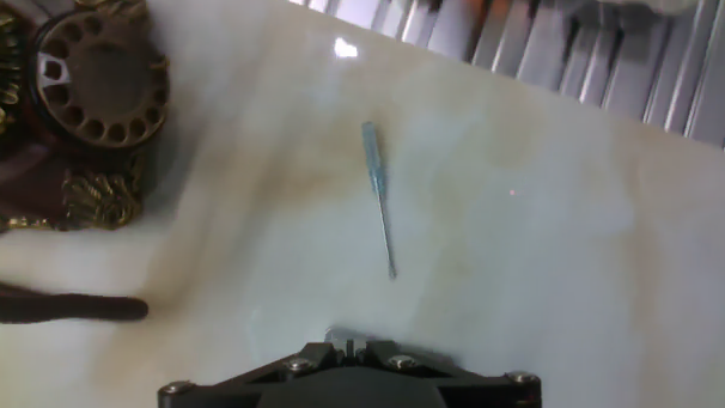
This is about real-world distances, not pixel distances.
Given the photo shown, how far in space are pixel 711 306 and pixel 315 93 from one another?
1.228 feet

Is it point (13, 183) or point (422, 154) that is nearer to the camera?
point (13, 183)

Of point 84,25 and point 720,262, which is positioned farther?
point 720,262

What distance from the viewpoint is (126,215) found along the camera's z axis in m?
0.38

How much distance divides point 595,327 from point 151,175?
0.37m

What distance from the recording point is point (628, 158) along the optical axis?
45.4 cm

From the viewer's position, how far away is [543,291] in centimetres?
44.3

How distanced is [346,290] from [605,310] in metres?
0.21

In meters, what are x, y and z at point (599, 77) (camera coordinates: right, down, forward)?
(0.199, -0.106, 0.455)

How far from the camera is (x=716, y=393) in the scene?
17.93 inches

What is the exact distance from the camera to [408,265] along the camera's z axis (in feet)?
1.42

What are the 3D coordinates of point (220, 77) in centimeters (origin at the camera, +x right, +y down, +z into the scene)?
(-11.0, -9.9, 42.0)

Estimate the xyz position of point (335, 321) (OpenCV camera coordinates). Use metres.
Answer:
(-0.021, 0.092, 0.425)

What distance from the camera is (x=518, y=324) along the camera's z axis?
44.0cm

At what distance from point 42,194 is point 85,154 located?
46mm

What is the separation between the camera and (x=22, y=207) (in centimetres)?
35.3

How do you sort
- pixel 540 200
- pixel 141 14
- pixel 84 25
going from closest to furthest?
pixel 84 25, pixel 141 14, pixel 540 200

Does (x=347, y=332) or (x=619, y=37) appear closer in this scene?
(x=347, y=332)

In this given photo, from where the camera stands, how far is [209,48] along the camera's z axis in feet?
1.38

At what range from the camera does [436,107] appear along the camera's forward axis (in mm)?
438

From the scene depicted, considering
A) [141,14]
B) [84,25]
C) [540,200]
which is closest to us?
[84,25]

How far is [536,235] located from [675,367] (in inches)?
6.34

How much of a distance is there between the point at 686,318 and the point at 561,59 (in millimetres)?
240
